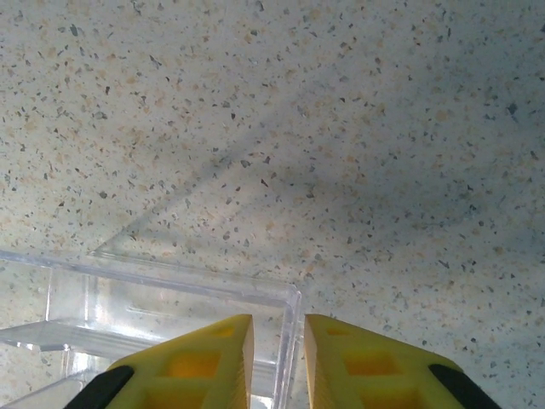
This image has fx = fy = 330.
**Checking: how far is point (305, 221) from my camera right now, in millimetres?**
149 millimeters

**Point (393, 199) is how far from the camera, in millimetres?**
143 millimeters

**How distant is point (186, 63) from point (394, 215), in millimetres?**
112 millimeters

**how far away is point (186, 63) from the camera in this shot
Give it in millimetres.**
144 millimeters

**Checking: how far is point (175, 243) from my camera right now, in millimetres?**
157 millimeters

**Report the depth value at point (316, 240). Give it in millimetres.**
149 millimeters

**Give an estimate of the distance between point (316, 240) and point (175, 243). Give it in millimetres.**
66 millimeters

